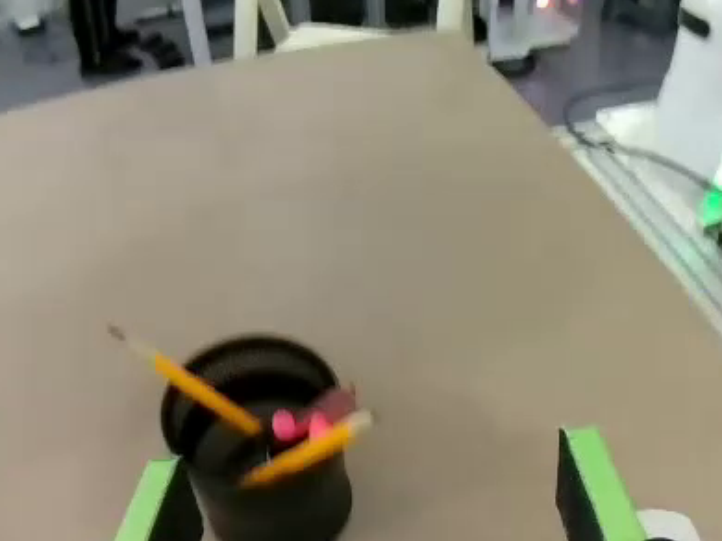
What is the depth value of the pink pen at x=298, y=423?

27.3 centimetres

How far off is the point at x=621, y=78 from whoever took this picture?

251.5 centimetres

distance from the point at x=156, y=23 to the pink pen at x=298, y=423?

301.9 centimetres

